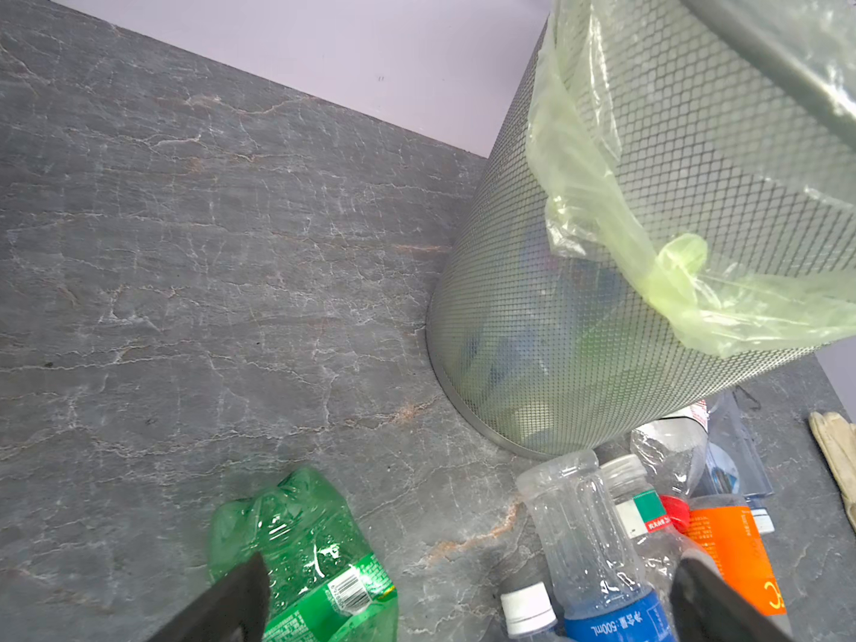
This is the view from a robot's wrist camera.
A list of the two items meant to run from right to left was accidentally written left to right. Which item heads that mistaken list, the blue-labelled bottle at pixel 614,611 or the green bottle at pixel 328,636?
=> The green bottle
Which of the two gets the larger horizontal pixel coordinate, the green bottle at pixel 328,636 or the blue-labelled bottle at pixel 614,611?
=> The blue-labelled bottle
